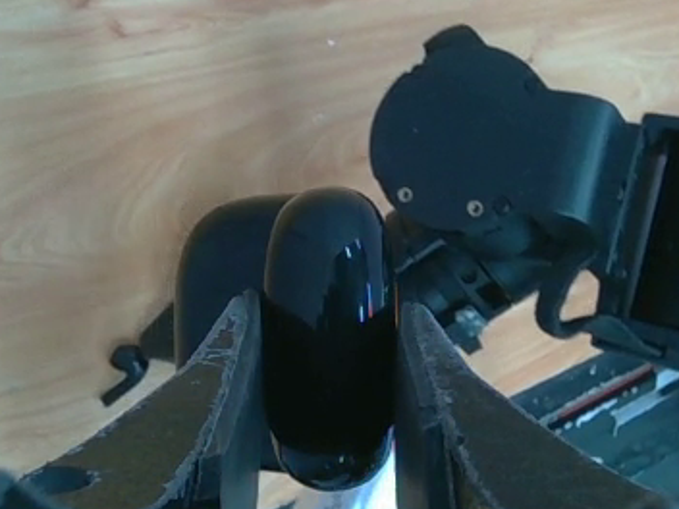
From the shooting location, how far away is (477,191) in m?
0.23

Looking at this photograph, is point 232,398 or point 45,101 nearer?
point 232,398

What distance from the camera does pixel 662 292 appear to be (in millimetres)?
271

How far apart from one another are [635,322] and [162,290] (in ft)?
0.73

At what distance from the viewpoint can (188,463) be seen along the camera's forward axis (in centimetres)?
8.1

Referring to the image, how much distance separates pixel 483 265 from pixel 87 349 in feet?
0.64

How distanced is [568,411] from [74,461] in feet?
1.75

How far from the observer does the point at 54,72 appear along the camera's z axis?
368mm

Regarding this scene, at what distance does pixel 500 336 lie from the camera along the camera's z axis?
53.2cm

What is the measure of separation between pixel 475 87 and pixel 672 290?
96 millimetres

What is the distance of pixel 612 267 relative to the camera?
0.28 meters

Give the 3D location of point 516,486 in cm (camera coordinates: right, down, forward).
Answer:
(1.6, 2.1, 7.6)

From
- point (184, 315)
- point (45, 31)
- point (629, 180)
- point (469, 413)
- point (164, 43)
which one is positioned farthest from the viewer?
point (164, 43)

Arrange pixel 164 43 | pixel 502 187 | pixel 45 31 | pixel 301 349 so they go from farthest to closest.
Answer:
pixel 164 43, pixel 45 31, pixel 502 187, pixel 301 349

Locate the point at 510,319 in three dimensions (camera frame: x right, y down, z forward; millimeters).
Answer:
(109, 41, 534)

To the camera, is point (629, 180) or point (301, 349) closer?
point (301, 349)

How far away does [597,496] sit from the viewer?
0.241 feet

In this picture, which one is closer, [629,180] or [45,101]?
[629,180]

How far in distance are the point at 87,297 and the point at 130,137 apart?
0.08 meters

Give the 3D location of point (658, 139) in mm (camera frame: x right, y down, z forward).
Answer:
(109, -39, 282)

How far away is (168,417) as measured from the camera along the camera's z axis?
0.306ft

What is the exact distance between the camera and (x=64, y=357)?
1.259 feet

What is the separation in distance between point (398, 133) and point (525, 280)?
8.6 cm
